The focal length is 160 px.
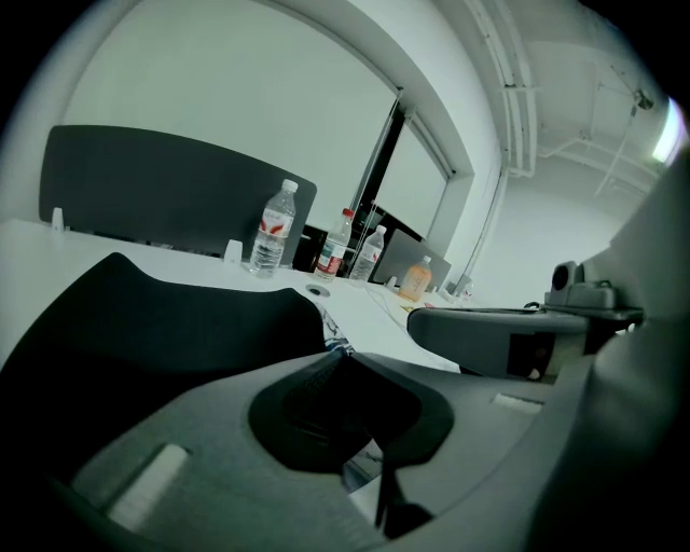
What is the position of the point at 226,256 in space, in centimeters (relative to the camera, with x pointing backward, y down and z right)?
(-34.5, -4.5, -28.6)

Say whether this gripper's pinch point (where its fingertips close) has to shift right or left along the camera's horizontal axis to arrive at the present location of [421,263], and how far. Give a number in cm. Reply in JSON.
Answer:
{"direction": "right", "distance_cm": 32.1}

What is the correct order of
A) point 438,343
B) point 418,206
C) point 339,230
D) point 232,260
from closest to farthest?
1. point 438,343
2. point 232,260
3. point 339,230
4. point 418,206

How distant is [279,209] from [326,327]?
256 mm

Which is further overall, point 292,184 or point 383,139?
point 383,139

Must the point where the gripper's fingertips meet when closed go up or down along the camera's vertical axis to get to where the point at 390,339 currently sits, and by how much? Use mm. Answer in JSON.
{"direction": "down", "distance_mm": 88}

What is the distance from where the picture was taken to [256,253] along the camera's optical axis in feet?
1.116

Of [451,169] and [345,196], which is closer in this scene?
[345,196]

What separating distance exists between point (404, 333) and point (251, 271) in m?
0.404

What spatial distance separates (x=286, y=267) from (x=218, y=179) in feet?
0.959

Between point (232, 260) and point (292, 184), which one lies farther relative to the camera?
point (232, 260)

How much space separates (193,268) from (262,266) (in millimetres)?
150

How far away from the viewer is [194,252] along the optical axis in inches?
12.31

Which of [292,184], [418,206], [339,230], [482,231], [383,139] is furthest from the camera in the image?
[482,231]

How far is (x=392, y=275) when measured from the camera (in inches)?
29.08

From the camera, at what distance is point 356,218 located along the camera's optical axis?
2.689 ft

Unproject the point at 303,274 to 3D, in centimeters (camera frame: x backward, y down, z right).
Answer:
(-48.6, 0.0, -12.5)

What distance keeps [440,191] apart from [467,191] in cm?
22.2

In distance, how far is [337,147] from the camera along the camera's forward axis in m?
0.552

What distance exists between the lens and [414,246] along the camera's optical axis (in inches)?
28.83

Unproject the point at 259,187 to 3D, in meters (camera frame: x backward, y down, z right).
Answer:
(-0.324, -0.202, -0.196)

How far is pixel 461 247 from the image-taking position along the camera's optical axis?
1351mm

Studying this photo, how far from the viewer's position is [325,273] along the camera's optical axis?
472 millimetres

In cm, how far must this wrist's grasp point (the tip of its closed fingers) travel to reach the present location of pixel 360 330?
22.8

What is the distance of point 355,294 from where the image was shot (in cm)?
50.2

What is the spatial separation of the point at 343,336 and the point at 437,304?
761mm

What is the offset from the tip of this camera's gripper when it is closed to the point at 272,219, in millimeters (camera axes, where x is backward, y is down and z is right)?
(-207, -169, -160)
